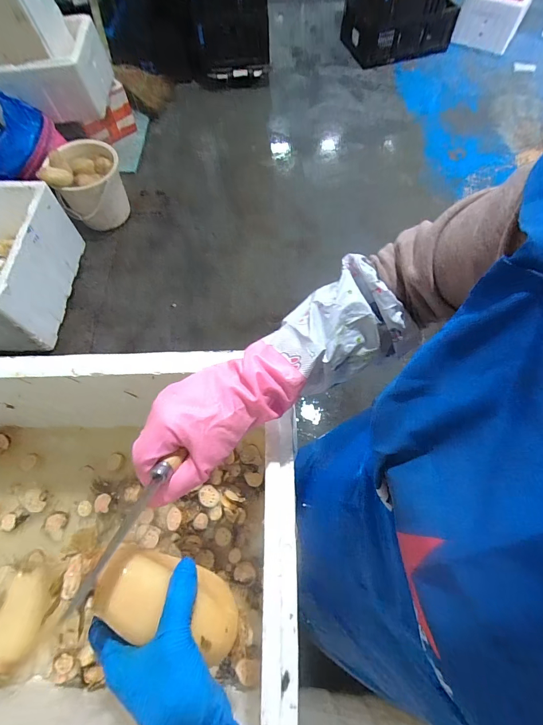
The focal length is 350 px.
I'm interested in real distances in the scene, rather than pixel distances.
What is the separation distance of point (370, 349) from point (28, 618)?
61.6 cm

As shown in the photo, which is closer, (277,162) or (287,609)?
(287,609)

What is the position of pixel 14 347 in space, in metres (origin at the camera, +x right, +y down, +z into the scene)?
(-1.003, -0.057, 1.375)

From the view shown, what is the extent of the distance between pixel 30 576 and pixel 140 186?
1890mm

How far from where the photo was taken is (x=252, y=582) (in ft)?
1.833

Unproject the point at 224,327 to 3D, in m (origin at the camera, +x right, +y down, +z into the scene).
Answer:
(-0.212, -0.160, 1.603)

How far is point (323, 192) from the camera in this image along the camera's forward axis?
186.7cm

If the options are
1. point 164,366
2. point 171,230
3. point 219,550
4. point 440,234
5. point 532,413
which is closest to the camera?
point 532,413

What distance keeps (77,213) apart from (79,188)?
0.515ft

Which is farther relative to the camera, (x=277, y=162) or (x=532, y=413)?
(x=277, y=162)

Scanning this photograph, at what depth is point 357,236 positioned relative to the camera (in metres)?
1.918

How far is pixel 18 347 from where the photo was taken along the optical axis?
1382mm

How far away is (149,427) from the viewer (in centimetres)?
31.0

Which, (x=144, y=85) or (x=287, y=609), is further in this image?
(x=144, y=85)

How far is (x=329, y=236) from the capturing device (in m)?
1.921

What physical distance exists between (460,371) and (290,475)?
0.770ft

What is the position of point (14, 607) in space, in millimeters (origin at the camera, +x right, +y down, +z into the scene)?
(-376, 358, 517)

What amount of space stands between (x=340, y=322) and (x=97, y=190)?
160.0cm

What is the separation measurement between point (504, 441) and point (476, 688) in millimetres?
135

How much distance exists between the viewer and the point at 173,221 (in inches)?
73.39

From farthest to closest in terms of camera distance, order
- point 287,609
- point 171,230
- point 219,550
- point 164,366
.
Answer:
point 171,230
point 219,550
point 164,366
point 287,609

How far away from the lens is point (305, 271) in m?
2.013

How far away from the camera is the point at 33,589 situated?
1.739 feet
